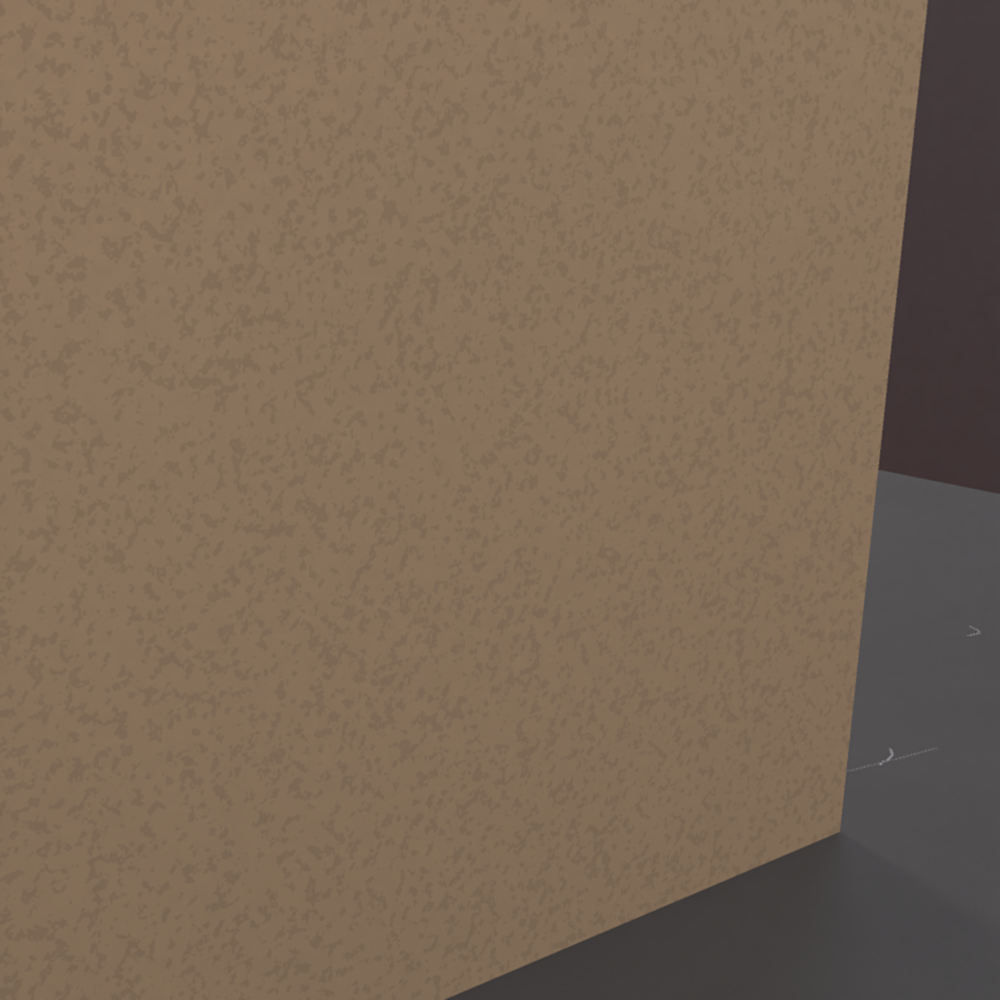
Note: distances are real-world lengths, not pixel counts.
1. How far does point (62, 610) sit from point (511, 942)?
roughly 4.0 inches
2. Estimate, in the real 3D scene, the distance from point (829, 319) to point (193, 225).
It's about 4.7 inches.
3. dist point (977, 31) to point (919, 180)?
Around 6.9 inches, point to point.
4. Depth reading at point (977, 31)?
Estimated at 95.9 inches.
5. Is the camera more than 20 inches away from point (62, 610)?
no
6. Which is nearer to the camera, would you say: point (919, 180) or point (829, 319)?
Closer: point (829, 319)
